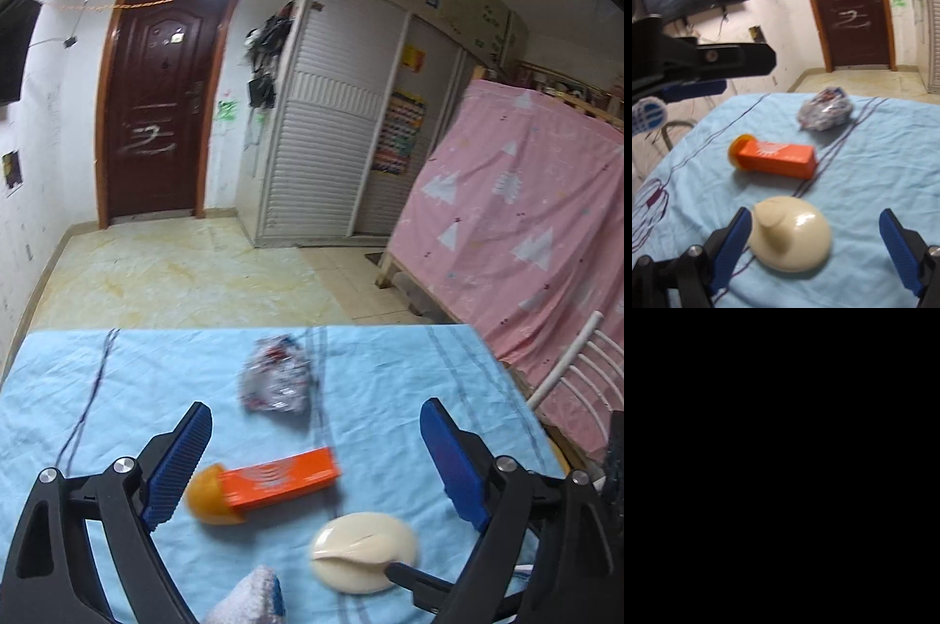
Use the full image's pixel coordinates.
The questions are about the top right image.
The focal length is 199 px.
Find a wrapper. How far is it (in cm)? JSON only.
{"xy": [825, 112], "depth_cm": 22.9}
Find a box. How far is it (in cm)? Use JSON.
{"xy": [780, 158], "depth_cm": 18.7}
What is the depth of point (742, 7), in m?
1.20
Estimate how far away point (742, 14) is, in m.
1.22
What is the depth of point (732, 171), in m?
0.23
